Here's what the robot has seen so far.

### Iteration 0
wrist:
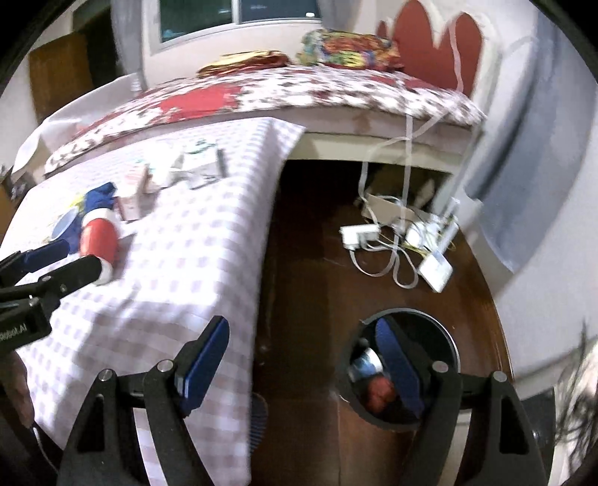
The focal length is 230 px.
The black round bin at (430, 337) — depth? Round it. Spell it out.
forty-one centimetres
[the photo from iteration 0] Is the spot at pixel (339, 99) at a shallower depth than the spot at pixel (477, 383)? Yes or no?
no
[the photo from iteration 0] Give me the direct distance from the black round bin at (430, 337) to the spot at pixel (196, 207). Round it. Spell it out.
fifty centimetres

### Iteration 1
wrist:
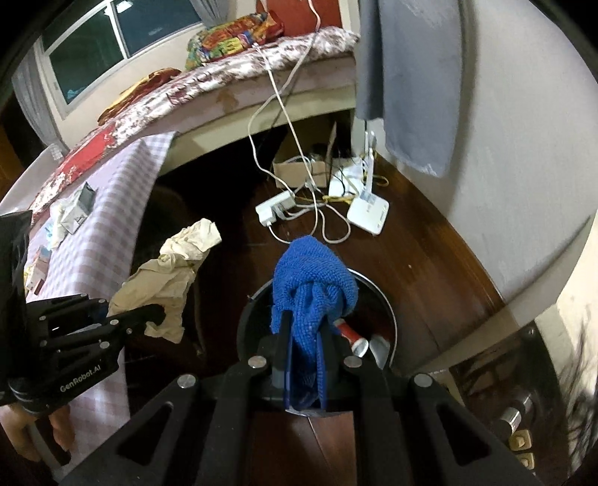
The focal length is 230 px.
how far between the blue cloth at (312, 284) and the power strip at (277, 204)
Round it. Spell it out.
sixty-seven centimetres
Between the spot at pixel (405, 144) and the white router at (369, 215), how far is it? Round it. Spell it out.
thirty-three centimetres

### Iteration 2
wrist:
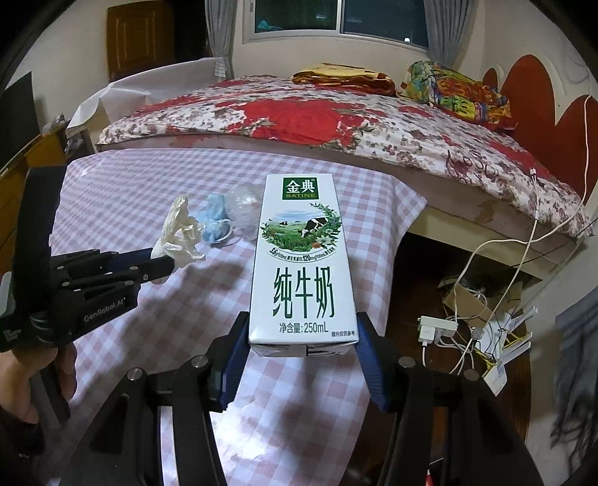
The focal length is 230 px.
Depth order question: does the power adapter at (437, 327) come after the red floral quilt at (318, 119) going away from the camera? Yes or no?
yes
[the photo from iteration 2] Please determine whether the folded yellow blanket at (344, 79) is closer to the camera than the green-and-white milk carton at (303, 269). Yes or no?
no
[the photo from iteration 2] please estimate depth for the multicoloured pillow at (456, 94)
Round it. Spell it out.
seventy-four centimetres
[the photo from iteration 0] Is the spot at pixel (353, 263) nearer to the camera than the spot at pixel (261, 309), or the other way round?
the spot at pixel (261, 309)
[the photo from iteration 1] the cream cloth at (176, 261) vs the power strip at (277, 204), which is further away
the power strip
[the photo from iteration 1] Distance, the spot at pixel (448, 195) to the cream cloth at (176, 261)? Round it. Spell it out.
sixty-six centimetres
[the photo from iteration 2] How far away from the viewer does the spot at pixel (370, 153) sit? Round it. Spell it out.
forty-three centimetres
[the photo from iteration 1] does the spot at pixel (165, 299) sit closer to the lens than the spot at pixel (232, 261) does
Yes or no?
yes
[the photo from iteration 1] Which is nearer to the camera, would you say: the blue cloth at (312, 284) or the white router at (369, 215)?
the blue cloth
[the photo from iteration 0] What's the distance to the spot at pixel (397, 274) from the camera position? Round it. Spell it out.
seventy-five centimetres
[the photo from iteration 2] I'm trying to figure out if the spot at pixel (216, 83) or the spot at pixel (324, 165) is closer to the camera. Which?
the spot at pixel (324, 165)
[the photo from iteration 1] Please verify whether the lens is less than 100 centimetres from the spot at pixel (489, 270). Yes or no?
yes
